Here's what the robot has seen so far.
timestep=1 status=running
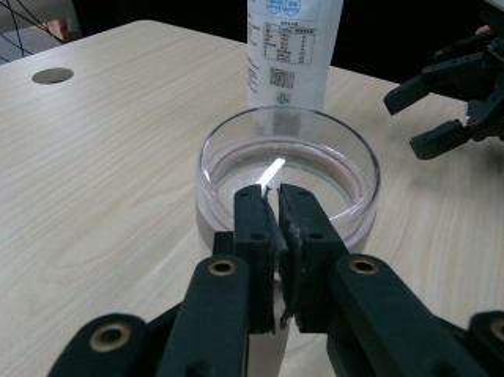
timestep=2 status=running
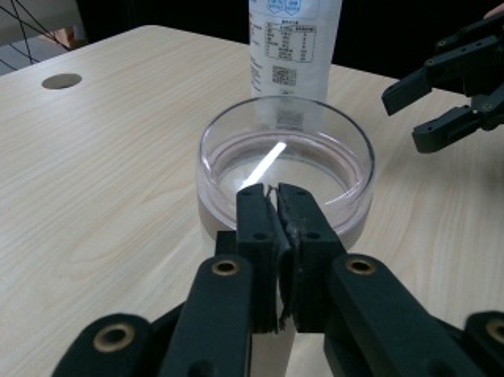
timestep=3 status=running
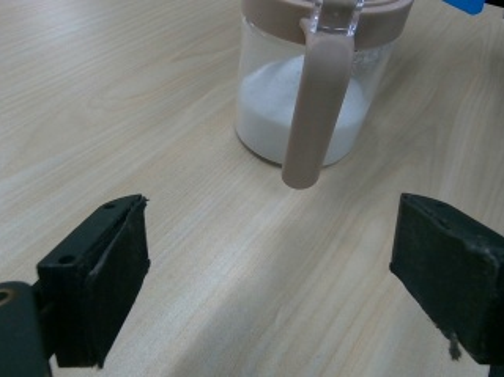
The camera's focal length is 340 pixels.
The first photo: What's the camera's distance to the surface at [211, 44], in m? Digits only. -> 0.533
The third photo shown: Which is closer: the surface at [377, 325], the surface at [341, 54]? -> surface at [341, 54]
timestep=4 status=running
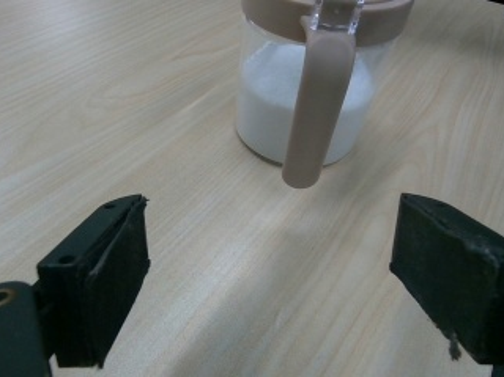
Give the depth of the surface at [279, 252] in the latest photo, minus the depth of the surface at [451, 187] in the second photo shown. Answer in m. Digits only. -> -0.136
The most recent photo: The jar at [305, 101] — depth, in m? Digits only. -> 0.134
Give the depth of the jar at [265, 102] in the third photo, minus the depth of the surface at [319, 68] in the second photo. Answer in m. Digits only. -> -0.094
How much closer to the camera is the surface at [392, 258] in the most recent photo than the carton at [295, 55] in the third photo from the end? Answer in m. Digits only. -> 0.171
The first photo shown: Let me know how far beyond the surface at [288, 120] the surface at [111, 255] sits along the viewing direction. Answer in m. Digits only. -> 0.057
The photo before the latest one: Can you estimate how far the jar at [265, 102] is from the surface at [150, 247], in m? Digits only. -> 0.094
